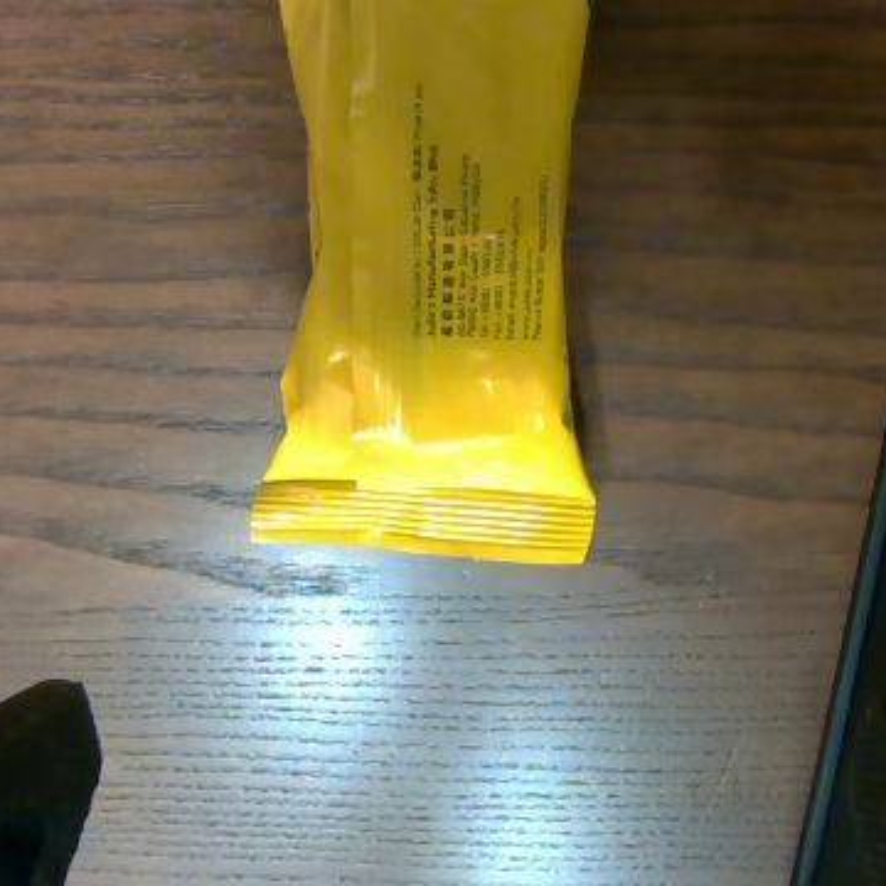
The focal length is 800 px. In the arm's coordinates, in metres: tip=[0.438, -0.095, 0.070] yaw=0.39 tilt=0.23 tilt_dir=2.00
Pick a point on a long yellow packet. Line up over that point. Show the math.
Long yellow packet: at (427, 466)
Spot straight below the gripper: (467, 552)
Gap right in the image ≈ -0.008 m
Gap up in the image ≈ 0.018 m
Image right, in the arm's axes = (cos(yaw), sin(yaw)) = (cos(0.39), sin(0.39)) = (0.925, 0.380)
Image up, in the arm's axes = (-sin(yaw), cos(yaw)) = (-0.380, 0.925)
Move = gap right × image right + gap up × image up = -0.008 × (0.925, 0.380) + 0.018 × (-0.380, 0.925) = (-0.014, 0.014) m
Target = tip + move = (0.438, -0.095) + (-0.014, 0.014) = (0.424, -0.081) m
Length of the move = √((-0.014)² + 0.014²) = 0.01980 m
Already lined up (within 0.02 m)? 0.01980 < 0.02, so yes
